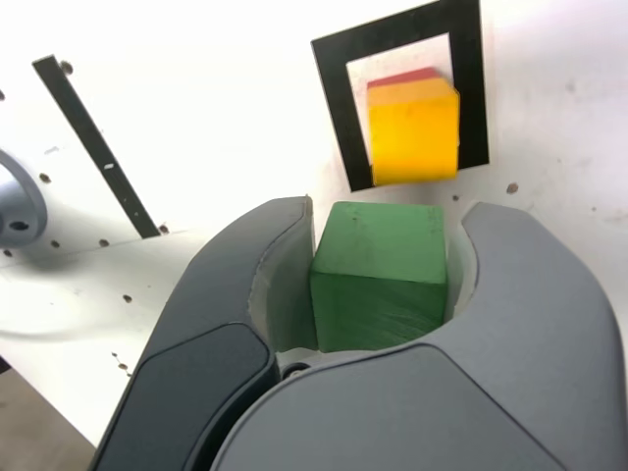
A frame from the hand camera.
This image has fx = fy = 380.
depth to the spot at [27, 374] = 0.484 m
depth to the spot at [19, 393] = 2.214 m
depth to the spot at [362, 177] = 0.279 m
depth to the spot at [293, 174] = 0.284 m
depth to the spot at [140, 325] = 0.401 m
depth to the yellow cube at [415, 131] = 0.174 m
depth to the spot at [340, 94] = 0.249 m
